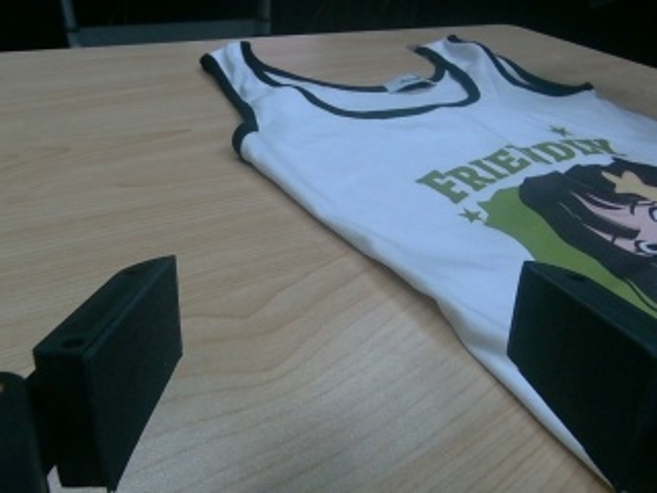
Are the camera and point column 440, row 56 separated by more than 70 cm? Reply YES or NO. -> NO
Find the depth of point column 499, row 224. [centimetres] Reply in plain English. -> Point column 499, row 224 sits 23.3 cm from the camera.
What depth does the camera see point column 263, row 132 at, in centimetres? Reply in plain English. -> The distance between the lens and point column 263, row 132 is 28.1 cm.
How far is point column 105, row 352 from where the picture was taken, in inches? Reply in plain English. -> The z-distance from the camera to point column 105, row 352 is 2.5 in.
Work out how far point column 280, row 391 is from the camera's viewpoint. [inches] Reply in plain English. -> The estimated depth of point column 280, row 391 from the camera is 5.6 in.
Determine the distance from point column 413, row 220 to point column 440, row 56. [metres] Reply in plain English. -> The distance of point column 413, row 220 from point column 440, row 56 is about 0.309 m.
